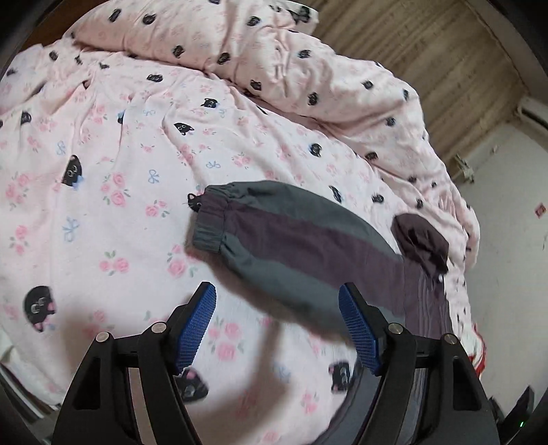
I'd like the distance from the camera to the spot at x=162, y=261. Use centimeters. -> 13.3
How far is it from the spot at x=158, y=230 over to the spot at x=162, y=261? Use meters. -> 0.026
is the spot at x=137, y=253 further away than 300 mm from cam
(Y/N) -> N
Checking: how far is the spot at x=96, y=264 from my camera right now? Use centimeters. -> 10.2
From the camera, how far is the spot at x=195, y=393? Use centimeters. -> 9.6
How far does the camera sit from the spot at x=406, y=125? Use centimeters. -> 41.1
